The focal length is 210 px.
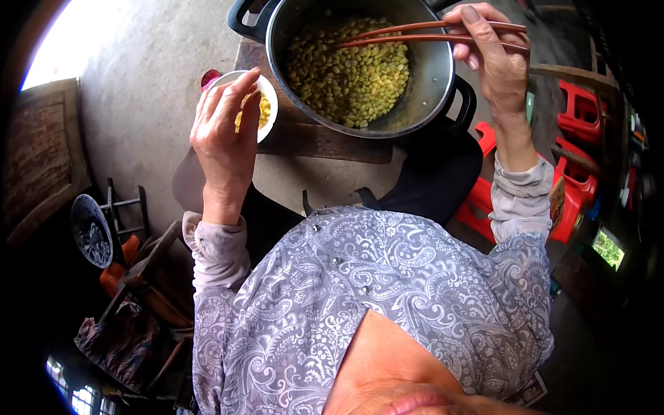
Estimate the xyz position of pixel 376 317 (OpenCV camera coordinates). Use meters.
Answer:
(0.046, 0.109, 0.179)

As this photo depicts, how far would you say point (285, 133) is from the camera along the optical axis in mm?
370

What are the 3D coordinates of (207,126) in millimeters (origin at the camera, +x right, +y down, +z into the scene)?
(-111, -71, 163)

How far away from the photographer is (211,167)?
0.626ft

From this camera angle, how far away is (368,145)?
1.288 ft

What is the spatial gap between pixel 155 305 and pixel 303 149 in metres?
0.80

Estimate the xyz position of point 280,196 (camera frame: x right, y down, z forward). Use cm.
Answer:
(-18.3, -2.8, 78.9)

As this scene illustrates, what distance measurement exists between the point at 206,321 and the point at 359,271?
201mm

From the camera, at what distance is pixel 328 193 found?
80.7 cm

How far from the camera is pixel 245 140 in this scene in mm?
200

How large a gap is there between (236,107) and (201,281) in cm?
26.3

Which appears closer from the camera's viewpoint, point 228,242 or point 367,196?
point 228,242

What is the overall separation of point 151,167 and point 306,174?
749 mm

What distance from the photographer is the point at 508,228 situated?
0.23 meters

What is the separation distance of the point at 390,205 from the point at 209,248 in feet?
1.20

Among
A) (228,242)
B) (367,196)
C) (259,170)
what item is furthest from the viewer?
(259,170)

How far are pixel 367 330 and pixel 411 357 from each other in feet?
0.16

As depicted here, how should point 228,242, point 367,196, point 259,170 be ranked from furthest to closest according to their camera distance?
point 259,170 → point 367,196 → point 228,242

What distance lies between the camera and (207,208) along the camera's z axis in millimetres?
238

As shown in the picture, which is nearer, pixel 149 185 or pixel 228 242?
pixel 228 242

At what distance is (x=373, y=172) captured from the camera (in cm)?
80.2

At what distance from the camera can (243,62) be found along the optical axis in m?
0.31

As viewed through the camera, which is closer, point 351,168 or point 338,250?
point 338,250
